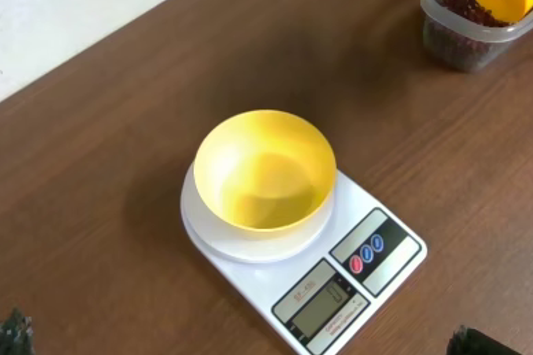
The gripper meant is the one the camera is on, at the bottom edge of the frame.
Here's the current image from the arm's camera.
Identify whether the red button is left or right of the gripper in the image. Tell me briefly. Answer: right
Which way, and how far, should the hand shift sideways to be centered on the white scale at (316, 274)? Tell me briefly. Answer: Roughly 6 centimetres right.
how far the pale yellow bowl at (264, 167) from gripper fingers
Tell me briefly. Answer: Something like 34 centimetres.
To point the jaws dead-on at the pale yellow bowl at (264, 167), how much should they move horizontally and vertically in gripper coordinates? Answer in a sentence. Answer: Shift 2 centimetres right and 9 centimetres down.
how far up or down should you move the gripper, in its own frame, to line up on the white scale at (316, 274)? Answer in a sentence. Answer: It's 17 centimetres down in the gripper's frame.
